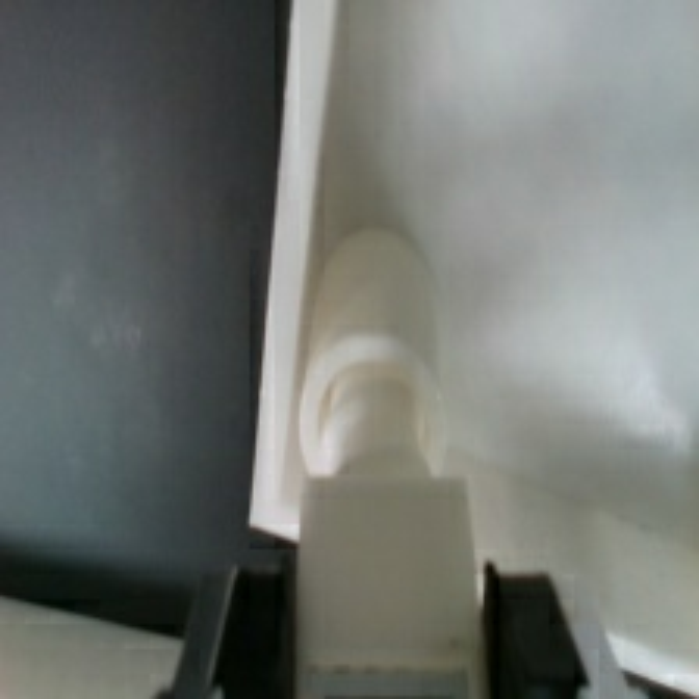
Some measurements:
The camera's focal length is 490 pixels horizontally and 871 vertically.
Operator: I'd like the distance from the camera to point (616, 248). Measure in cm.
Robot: Roughly 12.2 centimetres
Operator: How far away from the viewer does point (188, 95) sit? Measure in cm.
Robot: Roughly 11.9 centimetres
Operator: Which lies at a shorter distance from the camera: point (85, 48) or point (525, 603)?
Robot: Point (525, 603)
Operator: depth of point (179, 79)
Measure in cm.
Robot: Roughly 11.8 centimetres
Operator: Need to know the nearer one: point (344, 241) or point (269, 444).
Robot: Point (344, 241)
